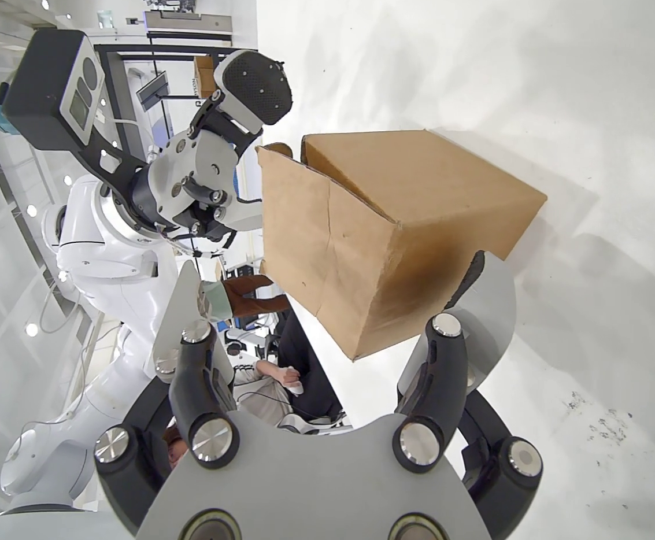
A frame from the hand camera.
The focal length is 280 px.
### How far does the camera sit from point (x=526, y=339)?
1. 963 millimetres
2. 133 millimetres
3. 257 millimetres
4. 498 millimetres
2. 133 millimetres

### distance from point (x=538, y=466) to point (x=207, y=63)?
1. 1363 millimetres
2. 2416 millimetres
1. 1363 millimetres

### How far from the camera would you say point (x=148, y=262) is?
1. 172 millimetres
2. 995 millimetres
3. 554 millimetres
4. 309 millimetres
4. 309 millimetres

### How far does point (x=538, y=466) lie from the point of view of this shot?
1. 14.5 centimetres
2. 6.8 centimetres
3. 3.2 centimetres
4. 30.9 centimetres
2. 6.8 centimetres

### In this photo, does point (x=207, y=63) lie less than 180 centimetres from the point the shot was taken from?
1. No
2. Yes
2. Yes

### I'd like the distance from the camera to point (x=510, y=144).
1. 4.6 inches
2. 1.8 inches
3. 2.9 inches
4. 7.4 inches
1. 4.6 inches

